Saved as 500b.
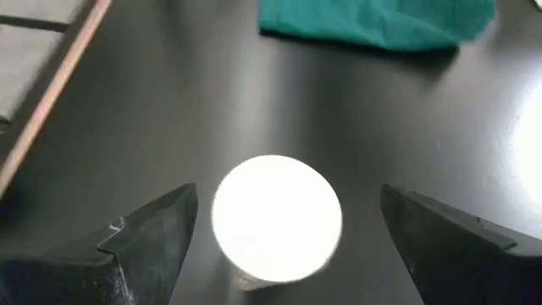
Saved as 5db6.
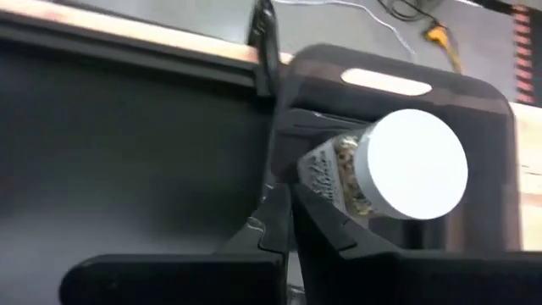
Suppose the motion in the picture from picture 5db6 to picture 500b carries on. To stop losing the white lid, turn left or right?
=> left
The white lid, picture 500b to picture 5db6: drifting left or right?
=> right
